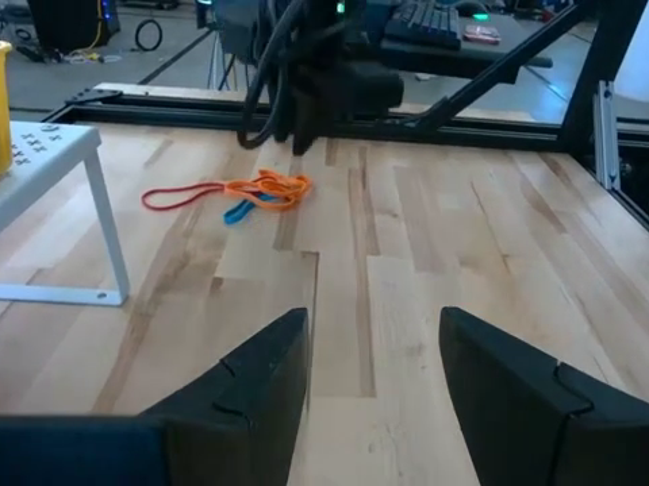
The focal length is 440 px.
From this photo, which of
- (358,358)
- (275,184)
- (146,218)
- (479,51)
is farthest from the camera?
(479,51)

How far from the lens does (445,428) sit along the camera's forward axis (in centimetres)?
26.7

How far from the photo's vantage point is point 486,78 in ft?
1.908

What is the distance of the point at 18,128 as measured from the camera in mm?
262

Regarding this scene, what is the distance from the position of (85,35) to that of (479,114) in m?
4.196

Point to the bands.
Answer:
[239,196]

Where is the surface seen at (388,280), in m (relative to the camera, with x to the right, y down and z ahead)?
(0.056, 0.033, 0.382)

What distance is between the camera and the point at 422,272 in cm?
39.3

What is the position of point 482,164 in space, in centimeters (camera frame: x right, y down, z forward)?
(21.5, -10.8, 59.2)

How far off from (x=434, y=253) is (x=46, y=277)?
0.338 metres

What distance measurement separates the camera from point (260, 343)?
0.083 m

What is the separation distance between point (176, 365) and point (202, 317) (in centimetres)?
4.5

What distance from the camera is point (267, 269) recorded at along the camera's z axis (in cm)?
38.4

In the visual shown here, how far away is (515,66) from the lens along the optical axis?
0.571 meters

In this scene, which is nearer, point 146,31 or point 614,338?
point 614,338

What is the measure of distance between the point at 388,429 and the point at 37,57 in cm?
464.2

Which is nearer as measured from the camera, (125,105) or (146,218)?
(146,218)

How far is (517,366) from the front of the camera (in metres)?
0.072
